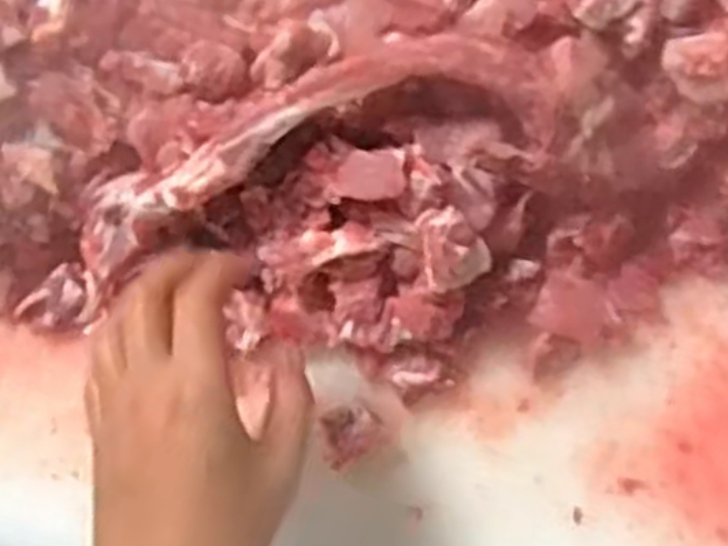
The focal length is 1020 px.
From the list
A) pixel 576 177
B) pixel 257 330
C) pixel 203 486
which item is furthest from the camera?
pixel 257 330

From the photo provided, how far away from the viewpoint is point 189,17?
567 millimetres

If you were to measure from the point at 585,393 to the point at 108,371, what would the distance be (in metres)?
0.256

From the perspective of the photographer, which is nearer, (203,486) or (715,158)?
(203,486)

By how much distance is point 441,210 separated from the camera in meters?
0.533

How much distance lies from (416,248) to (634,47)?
0.154 metres

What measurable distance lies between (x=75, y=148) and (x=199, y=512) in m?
0.235

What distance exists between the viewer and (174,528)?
422mm

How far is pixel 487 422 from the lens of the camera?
56.3 cm

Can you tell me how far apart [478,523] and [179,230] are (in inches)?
8.83

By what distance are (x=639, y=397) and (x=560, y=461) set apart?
0.057 meters

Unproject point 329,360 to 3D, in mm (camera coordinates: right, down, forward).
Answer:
(-17, 50, 578)

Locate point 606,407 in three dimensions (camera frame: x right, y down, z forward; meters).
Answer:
(0.136, 0.075, 0.554)

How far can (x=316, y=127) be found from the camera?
0.551 m

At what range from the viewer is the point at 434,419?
564 millimetres

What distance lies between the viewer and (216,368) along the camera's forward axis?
0.437m

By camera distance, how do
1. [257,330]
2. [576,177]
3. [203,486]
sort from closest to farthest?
[203,486], [576,177], [257,330]

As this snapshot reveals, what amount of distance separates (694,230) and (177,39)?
12.02 inches

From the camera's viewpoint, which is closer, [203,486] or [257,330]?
[203,486]

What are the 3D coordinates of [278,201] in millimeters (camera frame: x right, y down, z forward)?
(-43, -38, 548)

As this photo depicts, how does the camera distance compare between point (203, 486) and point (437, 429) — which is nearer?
point (203, 486)

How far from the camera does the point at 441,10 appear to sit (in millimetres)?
524

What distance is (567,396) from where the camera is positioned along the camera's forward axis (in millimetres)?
559
